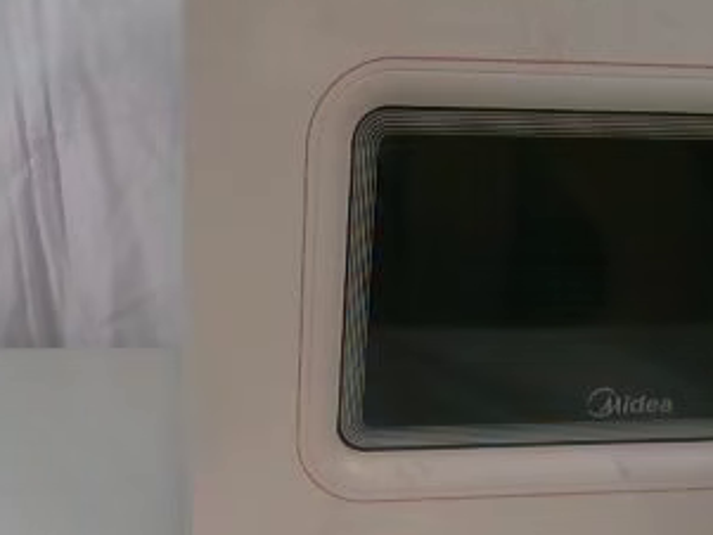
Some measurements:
Input: Which has more distance from the camera: the spot at pixel column 633, row 36 or the spot at pixel column 10, row 150?
Output: the spot at pixel column 10, row 150
Input: The spot at pixel column 408, row 197 closer than 20in to the lens?
Output: yes
Input: Measure the straight-line distance from the spot at pixel column 527, row 214 to the spot at pixel column 444, row 102. I need it in inches.
Output: 2.0in
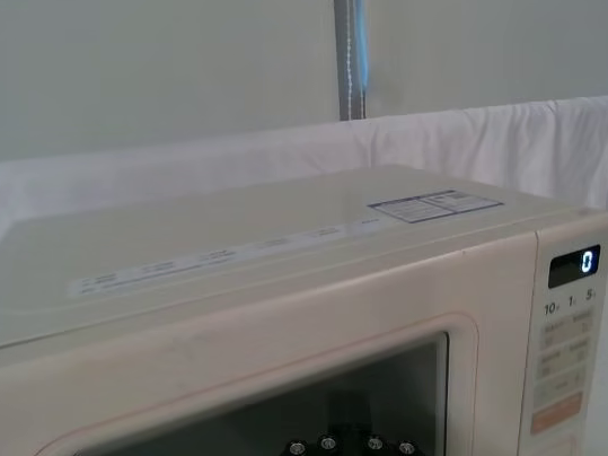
Input: Which has more distance from the camera: the spot at pixel column 359, row 147 or the spot at pixel column 470, row 399?
Output: the spot at pixel column 359, row 147
Input: The spot at pixel column 424, row 141 closer than 50in to the lens?
Output: yes
Input: Measure the straight-line distance from the spot at pixel column 421, row 24 to the spot at pixel column 424, row 141. I need it in inches.
Output: 14.5in
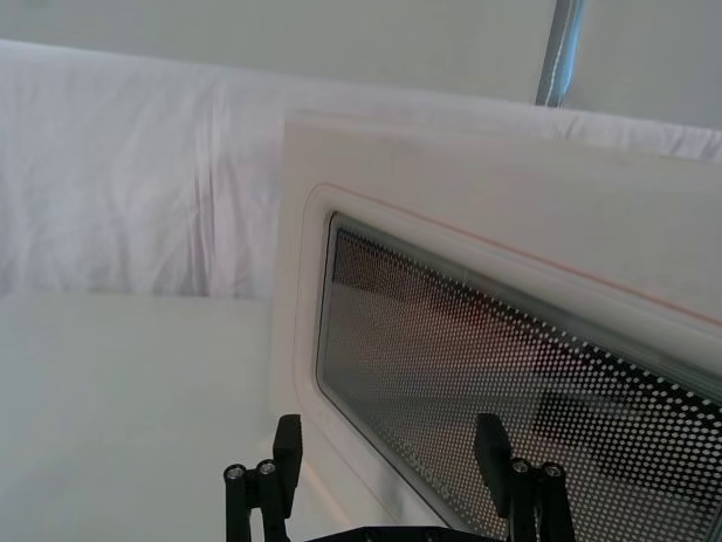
Input: Which has more distance from the camera: the spot at pixel column 248, row 173 or the spot at pixel column 25, row 371?
Output: the spot at pixel column 248, row 173
Input: The spot at pixel column 496, row 185 closer than 10in to the lens?
Output: yes
Input: Measure the straight-line distance from the spot at pixel column 489, row 79 to the spot at pixel column 496, row 185. I need it in inches.
Output: 33.9in
